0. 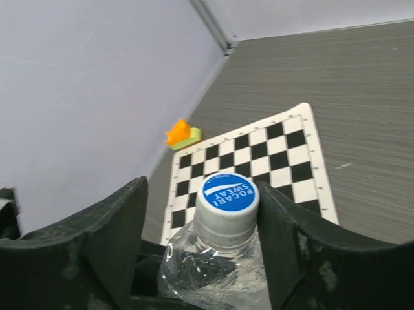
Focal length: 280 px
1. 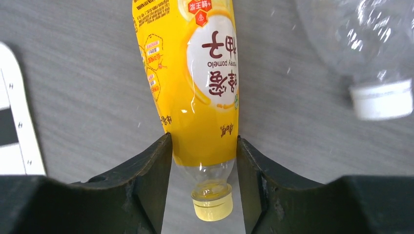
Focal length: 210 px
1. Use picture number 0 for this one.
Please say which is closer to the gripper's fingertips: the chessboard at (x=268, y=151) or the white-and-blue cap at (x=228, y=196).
The white-and-blue cap
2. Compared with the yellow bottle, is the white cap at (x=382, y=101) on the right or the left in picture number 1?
Right
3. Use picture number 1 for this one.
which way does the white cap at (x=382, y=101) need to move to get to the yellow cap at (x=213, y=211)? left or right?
Left
